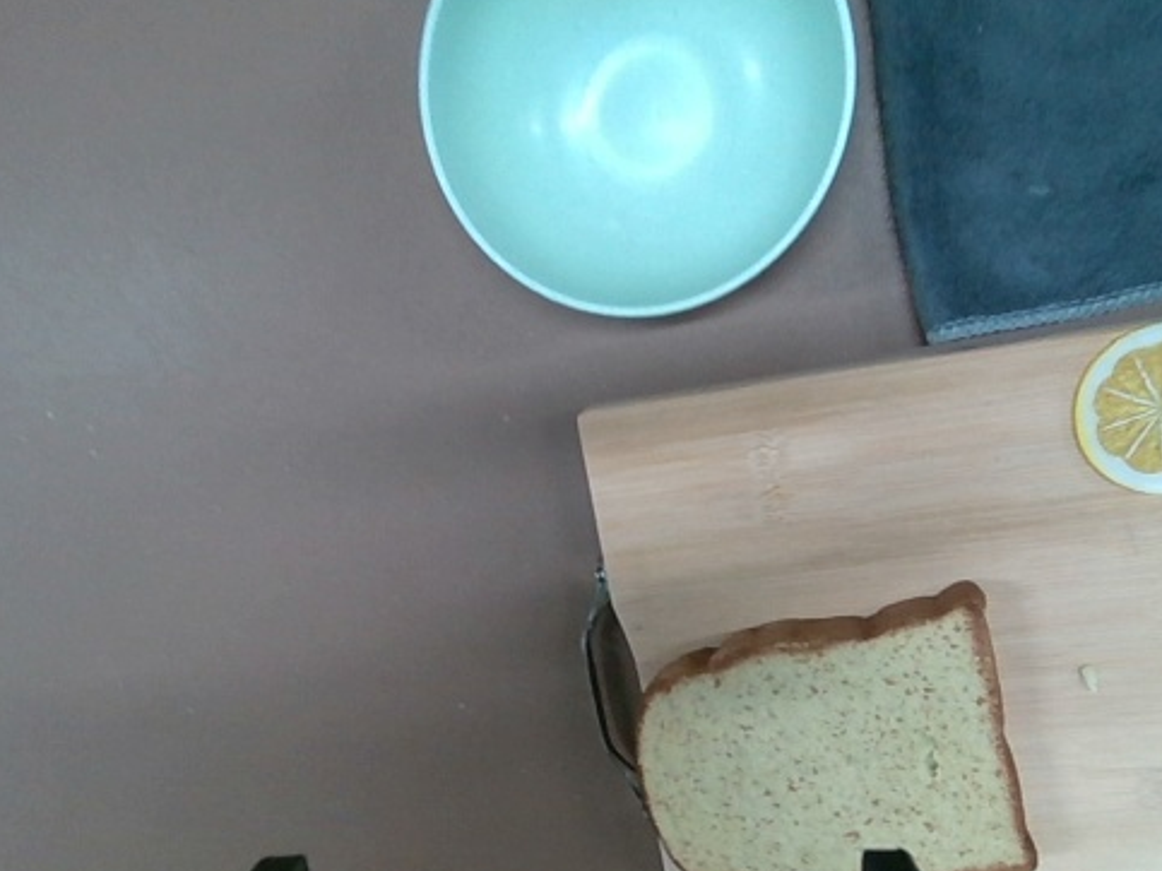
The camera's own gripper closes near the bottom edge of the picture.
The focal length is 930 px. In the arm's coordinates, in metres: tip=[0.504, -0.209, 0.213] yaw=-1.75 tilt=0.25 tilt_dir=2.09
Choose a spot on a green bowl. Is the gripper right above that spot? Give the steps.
Green bowl: at (638, 114)
Where the gripper would land: (718, 538)
Gap right in the image ≈ -0.029 m
Gap up in the image ≈ 0.151 m
Image right, in the arm's axes = (cos(yaw), sin(yaw)) = (cos(-1.75), sin(-1.75)) = (-0.178, -0.984)
Image up, in the arm's axes = (-sin(yaw), cos(yaw)) = (0.984, -0.178)
Move = gap right × image right + gap up × image up = -0.029 × (-0.178, -0.984) + 0.151 × (0.984, -0.178) = (0.154, 0.002) m
Target = tip + move = (0.504, -0.209) + (0.154, 0.002) = (0.658, -0.207) m
Distance to move = √(0.154² + 0.002²) = 0.154 m
Lined up (within 0.02 m)? 0.154 ≥ 0.02, so no
